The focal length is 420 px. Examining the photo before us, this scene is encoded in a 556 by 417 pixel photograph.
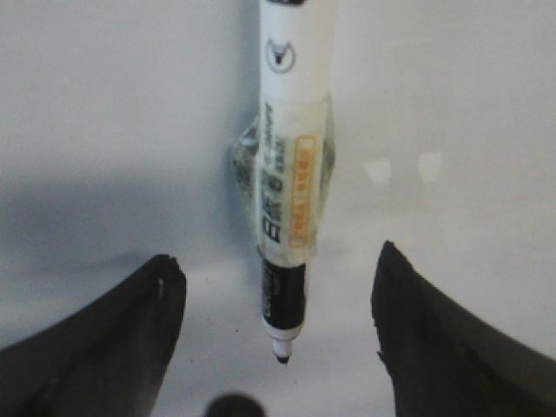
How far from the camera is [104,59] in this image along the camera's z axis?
11.0cm

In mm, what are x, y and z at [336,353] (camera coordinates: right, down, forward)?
(28, 79, 206)

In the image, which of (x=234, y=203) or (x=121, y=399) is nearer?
(x=121, y=399)

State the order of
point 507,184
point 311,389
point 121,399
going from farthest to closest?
point 311,389, point 507,184, point 121,399

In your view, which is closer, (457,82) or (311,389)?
(457,82)

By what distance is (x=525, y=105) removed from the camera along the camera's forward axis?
0.13 metres

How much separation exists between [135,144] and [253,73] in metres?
0.04

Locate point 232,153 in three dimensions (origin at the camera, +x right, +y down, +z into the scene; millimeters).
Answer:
(-14, -11, 128)

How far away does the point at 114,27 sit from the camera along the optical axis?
106 millimetres

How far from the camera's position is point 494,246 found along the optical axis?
0.564ft

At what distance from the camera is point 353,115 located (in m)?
0.13

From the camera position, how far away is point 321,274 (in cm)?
17.0

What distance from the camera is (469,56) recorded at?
12.2 cm

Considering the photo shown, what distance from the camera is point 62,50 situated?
0.352ft

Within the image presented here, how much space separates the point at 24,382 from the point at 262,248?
0.225ft

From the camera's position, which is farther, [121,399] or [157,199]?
[157,199]

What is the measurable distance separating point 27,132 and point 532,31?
0.470 ft

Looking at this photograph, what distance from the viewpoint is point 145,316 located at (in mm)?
94

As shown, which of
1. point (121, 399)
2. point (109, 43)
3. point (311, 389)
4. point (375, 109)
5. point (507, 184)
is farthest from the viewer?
point (311, 389)

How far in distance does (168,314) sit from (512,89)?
0.12m

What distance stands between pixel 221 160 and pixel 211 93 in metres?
0.02

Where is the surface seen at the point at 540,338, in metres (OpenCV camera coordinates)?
(0.136, 0.077, 0.222)
